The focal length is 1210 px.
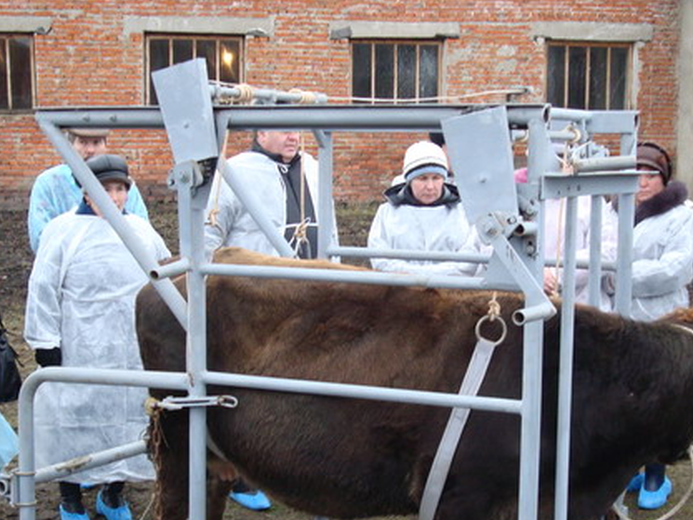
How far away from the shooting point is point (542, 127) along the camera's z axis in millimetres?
3093

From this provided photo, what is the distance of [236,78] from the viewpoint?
14.1 m

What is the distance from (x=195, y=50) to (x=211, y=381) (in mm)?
10875

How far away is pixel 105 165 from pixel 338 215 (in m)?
8.84

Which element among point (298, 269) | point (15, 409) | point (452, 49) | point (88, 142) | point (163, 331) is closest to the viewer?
point (298, 269)

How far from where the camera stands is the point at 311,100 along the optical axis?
14.5 ft

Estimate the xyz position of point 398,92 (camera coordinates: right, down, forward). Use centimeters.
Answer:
(62, -200, 1446)

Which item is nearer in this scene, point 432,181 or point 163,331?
point 163,331

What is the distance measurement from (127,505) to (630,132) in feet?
10.3

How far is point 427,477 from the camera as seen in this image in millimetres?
3579

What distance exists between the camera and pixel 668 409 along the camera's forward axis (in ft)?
11.7

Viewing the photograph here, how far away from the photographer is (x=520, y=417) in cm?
341

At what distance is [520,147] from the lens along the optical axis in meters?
12.2

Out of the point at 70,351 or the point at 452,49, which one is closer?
the point at 70,351

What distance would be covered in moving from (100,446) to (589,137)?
2581mm

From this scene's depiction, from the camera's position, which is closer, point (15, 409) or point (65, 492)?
point (65, 492)

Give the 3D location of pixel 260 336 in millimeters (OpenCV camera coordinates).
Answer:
(-279, 247, 3911)

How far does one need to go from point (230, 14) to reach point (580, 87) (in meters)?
4.32

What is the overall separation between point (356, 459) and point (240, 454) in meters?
0.43

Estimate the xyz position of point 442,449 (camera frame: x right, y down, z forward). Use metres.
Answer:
(0.28, 0.55, 3.49)

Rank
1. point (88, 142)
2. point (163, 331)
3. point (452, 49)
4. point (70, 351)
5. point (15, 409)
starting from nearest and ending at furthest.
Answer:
point (163, 331) < point (70, 351) < point (88, 142) < point (15, 409) < point (452, 49)

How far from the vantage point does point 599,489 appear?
361 cm

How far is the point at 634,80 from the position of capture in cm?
1472
